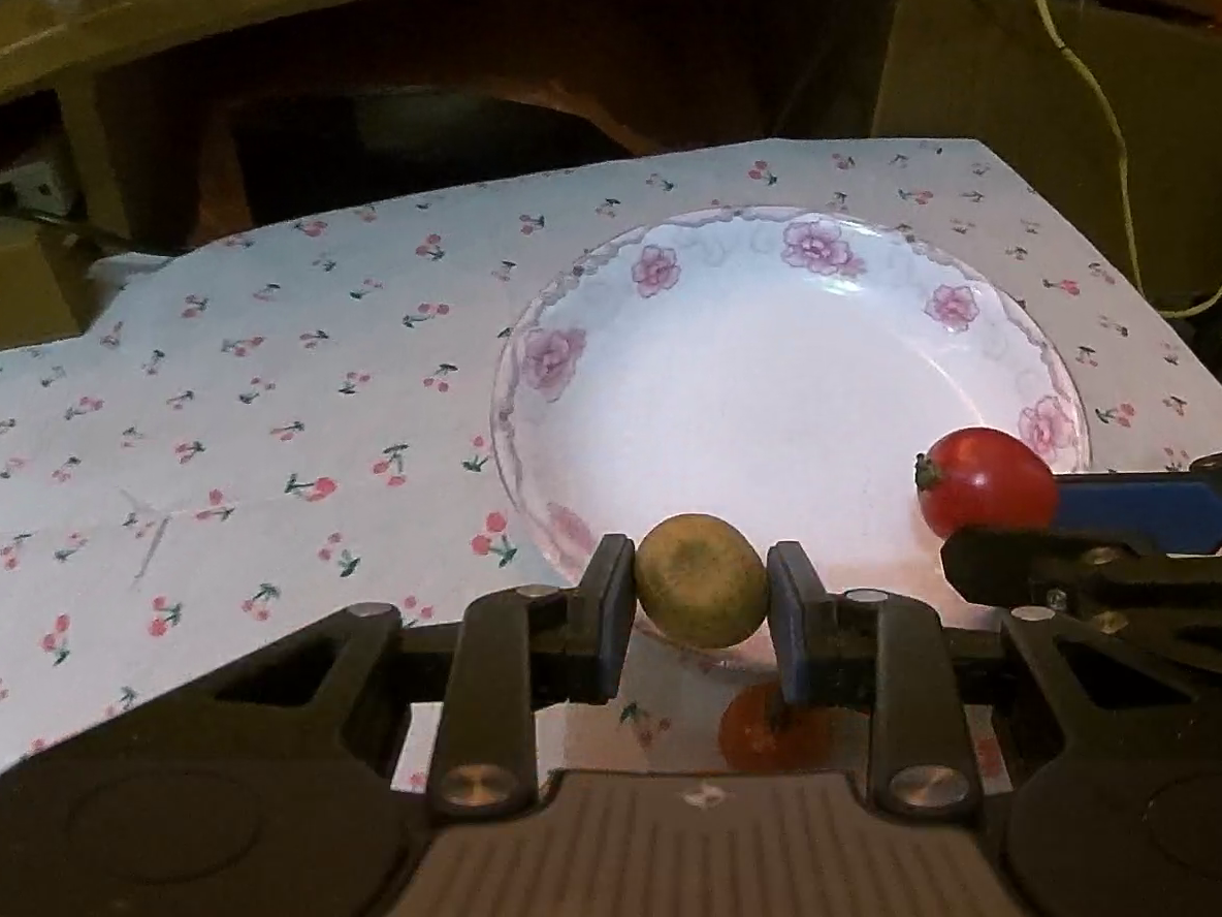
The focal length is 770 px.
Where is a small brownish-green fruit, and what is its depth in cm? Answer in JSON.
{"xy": [701, 580], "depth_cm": 13.3}
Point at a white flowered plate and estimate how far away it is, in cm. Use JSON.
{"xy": [1004, 322], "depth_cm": 25.3}
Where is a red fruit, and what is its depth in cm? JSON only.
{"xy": [758, 731], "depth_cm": 16.2}
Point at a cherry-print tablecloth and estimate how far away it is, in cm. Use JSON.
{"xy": [232, 406], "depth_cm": 24.5}
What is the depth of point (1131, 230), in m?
0.463
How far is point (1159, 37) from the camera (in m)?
0.394
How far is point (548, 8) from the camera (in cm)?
38.9
